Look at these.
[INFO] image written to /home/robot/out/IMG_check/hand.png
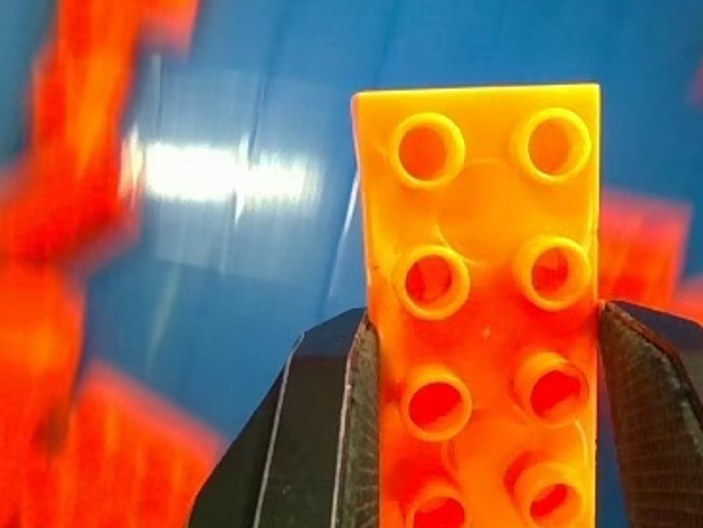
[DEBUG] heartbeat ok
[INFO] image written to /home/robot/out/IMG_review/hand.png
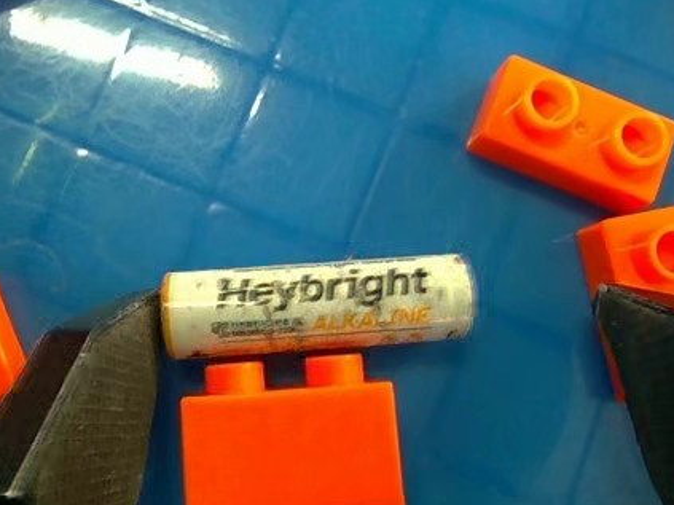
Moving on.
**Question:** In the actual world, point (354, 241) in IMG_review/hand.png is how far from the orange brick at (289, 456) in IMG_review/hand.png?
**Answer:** 40 millimeters

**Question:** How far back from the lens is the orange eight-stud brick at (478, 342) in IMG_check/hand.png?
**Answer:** 95 millimeters

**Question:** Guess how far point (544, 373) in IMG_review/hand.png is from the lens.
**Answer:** 112 millimeters

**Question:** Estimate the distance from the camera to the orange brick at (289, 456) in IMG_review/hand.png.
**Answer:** 89 millimeters

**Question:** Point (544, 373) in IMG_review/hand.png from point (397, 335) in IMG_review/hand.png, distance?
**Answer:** 31 millimeters

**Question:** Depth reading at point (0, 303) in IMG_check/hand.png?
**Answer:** 164 millimeters

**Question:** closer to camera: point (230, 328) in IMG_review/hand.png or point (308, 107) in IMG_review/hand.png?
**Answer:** Point (230, 328) in IMG_review/hand.png

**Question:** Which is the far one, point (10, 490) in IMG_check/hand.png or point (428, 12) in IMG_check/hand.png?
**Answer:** Point (428, 12) in IMG_check/hand.png

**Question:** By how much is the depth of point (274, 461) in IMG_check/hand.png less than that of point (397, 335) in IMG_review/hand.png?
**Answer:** 31 millimeters

